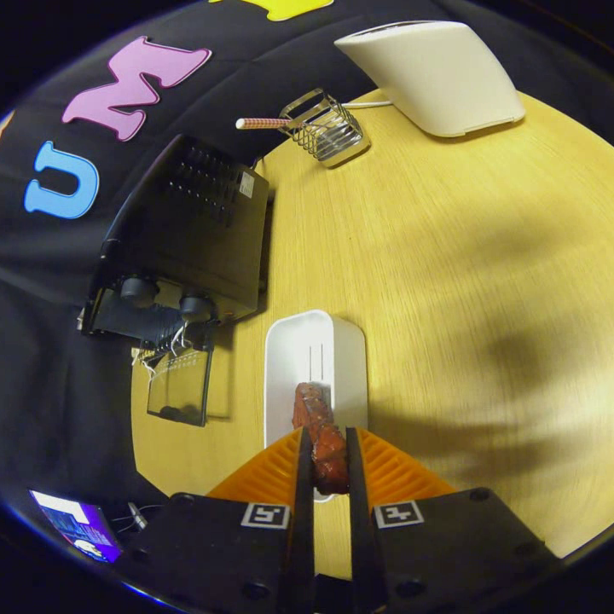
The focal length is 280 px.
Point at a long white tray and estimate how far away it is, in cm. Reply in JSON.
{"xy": [316, 350], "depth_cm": 23.9}
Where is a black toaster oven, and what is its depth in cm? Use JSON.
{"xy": [191, 231], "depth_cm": 25.3}
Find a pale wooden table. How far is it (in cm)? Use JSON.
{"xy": [499, 280], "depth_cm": 16.4}
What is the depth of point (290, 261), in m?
0.324
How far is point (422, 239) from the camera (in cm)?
21.4
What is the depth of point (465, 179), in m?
0.198
